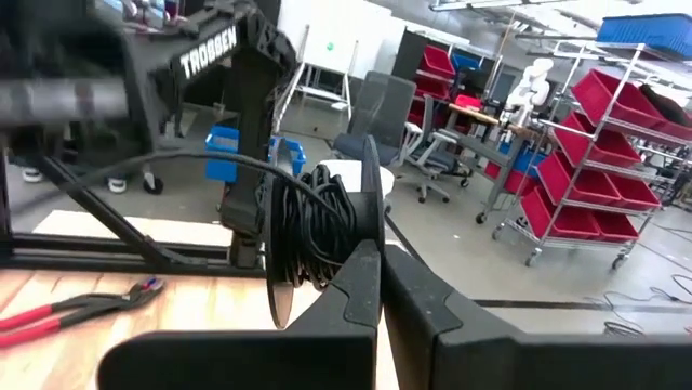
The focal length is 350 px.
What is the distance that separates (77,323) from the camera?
1.522 ft

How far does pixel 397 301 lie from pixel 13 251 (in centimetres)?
69.1

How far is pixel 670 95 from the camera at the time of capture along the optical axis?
270.5cm

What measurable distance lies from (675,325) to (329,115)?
161.52 inches

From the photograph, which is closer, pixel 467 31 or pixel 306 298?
pixel 306 298

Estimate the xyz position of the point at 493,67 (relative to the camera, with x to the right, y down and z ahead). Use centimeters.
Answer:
(200.5, -177.4, 477.8)

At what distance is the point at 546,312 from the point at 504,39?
430.5 centimetres

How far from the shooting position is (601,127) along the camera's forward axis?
2508mm

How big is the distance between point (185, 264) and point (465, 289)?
2.05 meters

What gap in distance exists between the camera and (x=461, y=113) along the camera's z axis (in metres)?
3.90

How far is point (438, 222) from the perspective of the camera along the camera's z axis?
3218 mm

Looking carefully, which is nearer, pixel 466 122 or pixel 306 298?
pixel 306 298

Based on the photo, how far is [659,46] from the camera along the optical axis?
2.29m

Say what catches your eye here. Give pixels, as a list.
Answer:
- black cable (315, 244)

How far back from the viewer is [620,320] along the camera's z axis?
2434 millimetres

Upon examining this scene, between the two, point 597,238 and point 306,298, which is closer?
point 306,298

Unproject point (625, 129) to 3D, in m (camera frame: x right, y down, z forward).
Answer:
(2.076, -0.505, 2.586)

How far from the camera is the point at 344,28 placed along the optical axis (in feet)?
14.80
